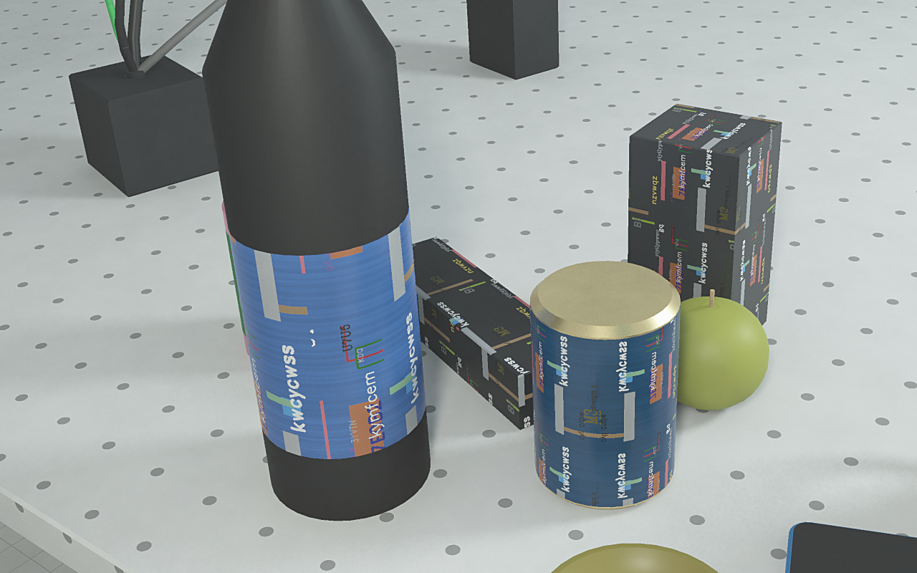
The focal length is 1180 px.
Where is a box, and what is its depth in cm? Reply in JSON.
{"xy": [706, 203], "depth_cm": 67.7}
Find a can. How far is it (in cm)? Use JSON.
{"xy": [605, 382], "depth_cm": 56.5}
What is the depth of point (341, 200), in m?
0.527
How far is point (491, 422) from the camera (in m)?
0.680
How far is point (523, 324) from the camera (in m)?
0.703
